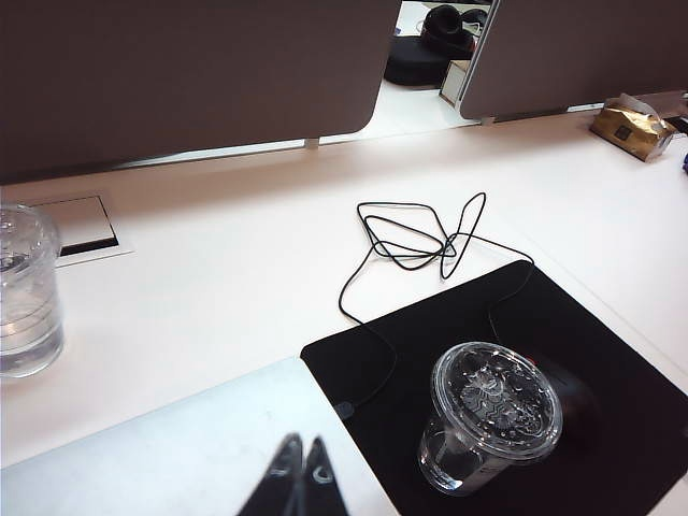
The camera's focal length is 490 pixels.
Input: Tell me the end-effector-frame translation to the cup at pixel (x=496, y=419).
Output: 10.7 cm to the right, 18.5 cm down, 18.2 cm forward
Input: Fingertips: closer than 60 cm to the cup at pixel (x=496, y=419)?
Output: yes
